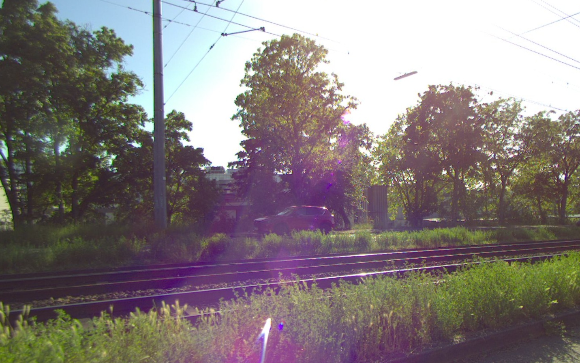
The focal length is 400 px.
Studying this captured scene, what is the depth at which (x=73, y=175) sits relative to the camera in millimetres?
22084

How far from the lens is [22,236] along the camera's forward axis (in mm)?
15400

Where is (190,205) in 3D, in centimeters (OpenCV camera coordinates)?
(-677, 162, 2792)

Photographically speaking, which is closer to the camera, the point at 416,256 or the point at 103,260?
the point at 103,260

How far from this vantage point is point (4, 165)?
2208 centimetres

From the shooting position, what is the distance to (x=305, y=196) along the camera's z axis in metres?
30.9

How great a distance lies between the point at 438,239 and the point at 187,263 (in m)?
10.1

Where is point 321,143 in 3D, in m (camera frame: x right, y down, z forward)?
(2.12, -2.40, 26.48)

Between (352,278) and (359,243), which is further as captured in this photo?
(359,243)

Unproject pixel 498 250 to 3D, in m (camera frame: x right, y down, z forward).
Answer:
(7.17, 2.26, 13.09)

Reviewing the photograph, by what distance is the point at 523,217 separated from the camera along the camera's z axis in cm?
4188

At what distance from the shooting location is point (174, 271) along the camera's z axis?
9357 mm

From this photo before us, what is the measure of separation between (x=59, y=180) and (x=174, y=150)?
674 centimetres

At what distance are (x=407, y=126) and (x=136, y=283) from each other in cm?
3881

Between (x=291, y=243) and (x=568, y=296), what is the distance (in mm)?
8199

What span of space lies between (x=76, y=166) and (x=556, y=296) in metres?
21.7

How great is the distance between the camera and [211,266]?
1051 cm

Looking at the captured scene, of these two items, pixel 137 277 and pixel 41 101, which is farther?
pixel 41 101

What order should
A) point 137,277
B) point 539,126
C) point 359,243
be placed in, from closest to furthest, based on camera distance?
point 137,277 < point 359,243 < point 539,126

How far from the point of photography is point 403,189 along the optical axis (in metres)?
51.2

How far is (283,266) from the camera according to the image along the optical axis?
10.7 m

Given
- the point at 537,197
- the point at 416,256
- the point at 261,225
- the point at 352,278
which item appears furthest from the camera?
the point at 537,197

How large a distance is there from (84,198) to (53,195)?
2.15m
